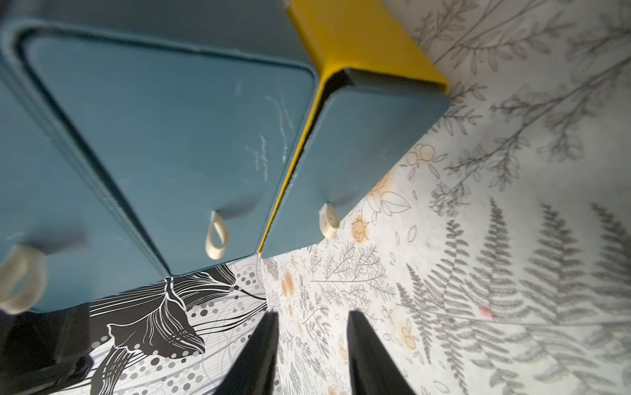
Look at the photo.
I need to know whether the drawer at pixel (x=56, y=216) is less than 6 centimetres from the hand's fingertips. No.
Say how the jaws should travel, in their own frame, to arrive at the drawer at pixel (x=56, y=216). Left: 10.0 centimetres, up: 4.4 centimetres and forward: 1.0 centimetres.
